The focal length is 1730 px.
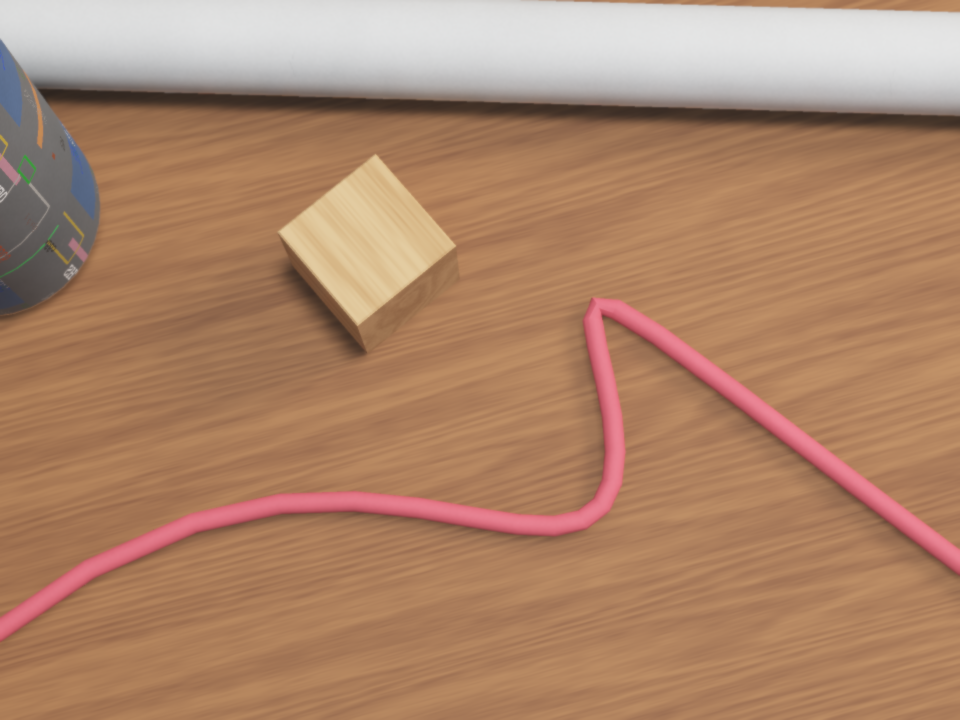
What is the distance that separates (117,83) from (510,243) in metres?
0.105

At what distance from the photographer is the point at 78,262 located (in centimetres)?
42.3

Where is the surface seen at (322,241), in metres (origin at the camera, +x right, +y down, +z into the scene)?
(-0.036, -0.027, 0.401)

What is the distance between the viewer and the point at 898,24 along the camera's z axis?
0.415 meters

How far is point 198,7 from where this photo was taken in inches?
16.51

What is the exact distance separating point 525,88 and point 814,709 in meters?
0.163

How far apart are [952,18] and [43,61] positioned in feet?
0.723

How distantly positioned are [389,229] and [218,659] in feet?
0.359

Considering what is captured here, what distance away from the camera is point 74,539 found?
1.365 ft

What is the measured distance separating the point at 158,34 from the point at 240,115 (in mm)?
32

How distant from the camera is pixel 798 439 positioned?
413 millimetres

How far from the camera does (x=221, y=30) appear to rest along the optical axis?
41.7 cm

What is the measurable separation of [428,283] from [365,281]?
0.019 meters

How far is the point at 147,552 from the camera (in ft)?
1.350

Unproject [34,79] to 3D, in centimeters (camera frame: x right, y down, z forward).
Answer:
(-11.0, -6.9, 42.6)

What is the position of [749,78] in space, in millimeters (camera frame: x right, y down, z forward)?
(65, -68, 416)

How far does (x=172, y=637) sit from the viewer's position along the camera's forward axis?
410 mm

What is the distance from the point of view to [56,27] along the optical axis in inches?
16.47
